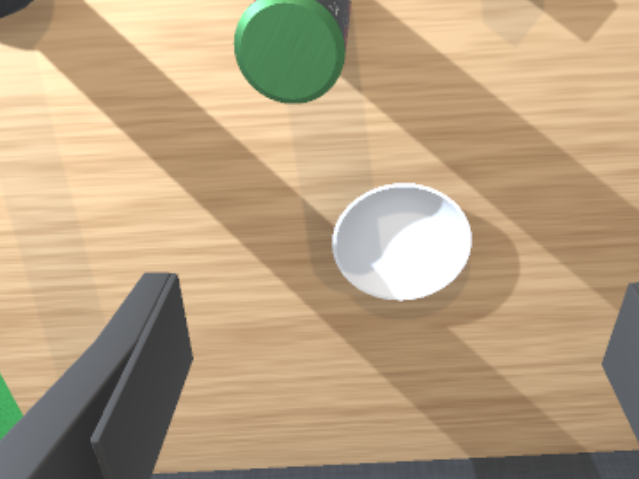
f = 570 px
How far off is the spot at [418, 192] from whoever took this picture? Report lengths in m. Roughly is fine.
About 0.44 metres from the camera.
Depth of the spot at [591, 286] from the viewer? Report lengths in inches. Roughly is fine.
I'd estimate 19 inches.
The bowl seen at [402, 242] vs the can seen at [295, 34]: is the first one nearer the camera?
no
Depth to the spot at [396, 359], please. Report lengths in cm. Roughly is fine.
The camera is 55 centimetres from the spot at [396, 359].
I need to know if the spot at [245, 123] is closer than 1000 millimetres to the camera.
yes
